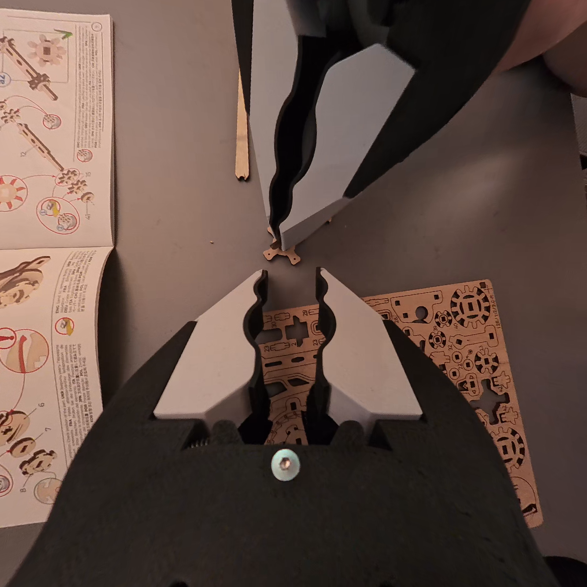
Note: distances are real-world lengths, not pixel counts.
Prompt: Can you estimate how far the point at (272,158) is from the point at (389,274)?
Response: That's roughly 4.2 inches.

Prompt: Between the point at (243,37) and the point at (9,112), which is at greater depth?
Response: It would be the point at (9,112).

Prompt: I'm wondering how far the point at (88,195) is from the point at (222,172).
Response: Roughly 3.2 inches in a straight line.

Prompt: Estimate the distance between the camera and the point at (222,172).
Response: About 6.4 inches from the camera.

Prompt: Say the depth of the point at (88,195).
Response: That's 5.8 inches.

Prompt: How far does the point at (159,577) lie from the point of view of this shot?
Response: Looks like 1.5 inches.

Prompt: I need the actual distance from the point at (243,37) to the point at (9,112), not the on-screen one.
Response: They're about 6.4 inches apart.

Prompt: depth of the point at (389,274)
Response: Around 6.7 inches.

